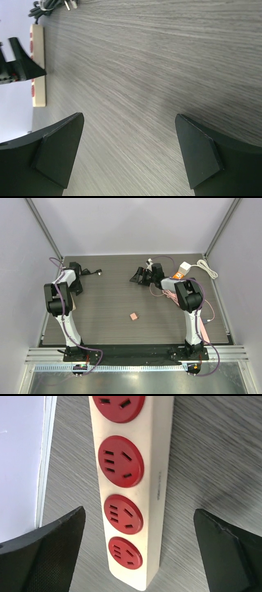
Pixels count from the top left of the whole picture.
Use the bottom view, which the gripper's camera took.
Please report the distance between the fingertips and the socket strip near (156, 468).
(1) 0.5 cm
(2) 2.1 cm
(3) 1.0 cm
(4) 4.2 cm
4
